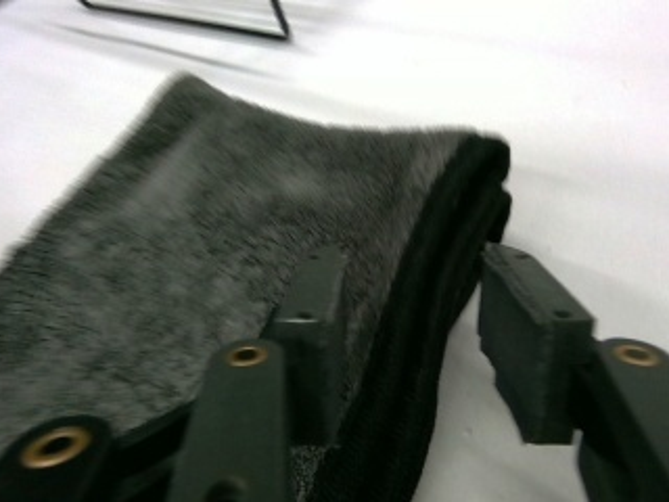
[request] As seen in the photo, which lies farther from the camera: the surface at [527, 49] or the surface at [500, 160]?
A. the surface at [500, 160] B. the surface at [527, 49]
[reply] B
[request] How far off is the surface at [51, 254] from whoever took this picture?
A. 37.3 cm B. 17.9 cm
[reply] B
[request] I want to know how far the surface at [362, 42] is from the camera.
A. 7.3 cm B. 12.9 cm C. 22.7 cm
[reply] C
